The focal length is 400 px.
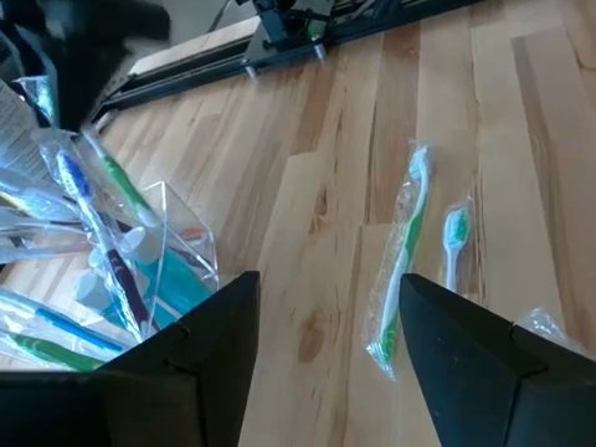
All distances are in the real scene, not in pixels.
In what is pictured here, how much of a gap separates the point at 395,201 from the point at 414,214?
0.078ft

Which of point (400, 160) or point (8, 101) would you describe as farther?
point (8, 101)

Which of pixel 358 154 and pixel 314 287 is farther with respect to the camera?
pixel 358 154

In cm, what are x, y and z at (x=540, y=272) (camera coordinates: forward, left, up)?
(25.0, -15.1, -3.1)

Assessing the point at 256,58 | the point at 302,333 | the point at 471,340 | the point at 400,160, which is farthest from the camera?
the point at 256,58

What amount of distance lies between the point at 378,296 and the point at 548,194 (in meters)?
0.138

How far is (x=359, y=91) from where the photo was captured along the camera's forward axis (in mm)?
450

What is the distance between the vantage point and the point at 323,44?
0.531 m

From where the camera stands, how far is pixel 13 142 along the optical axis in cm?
45.2

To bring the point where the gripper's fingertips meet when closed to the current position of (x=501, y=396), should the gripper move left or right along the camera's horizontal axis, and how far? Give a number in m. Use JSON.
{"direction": "right", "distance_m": 0.024}

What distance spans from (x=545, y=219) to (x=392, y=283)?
0.110 m

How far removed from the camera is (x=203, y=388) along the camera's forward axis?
60mm

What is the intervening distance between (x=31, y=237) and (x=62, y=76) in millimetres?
119

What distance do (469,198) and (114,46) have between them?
0.257 metres

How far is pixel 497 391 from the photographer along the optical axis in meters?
0.064

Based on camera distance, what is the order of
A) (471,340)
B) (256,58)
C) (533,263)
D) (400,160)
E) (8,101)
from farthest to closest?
(256,58) > (8,101) > (400,160) > (533,263) > (471,340)

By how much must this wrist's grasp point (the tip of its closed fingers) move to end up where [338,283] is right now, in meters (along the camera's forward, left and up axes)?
(0.197, -0.022, -0.026)

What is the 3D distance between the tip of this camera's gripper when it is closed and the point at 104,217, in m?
0.185

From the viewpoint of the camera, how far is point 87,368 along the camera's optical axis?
0.832ft

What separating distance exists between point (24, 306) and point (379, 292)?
0.237 metres

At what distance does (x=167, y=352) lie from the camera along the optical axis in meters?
0.064

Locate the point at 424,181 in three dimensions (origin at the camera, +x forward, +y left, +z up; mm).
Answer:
(329, -102, 34)

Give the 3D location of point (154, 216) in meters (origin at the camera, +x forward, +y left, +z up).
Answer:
(0.309, 0.111, 0.005)

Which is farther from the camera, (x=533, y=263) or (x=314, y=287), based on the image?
(x=314, y=287)

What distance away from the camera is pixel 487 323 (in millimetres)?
76

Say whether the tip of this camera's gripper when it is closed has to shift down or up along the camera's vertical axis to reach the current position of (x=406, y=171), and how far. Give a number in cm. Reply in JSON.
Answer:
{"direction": "up", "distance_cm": 6.4}

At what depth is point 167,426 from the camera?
0.048m
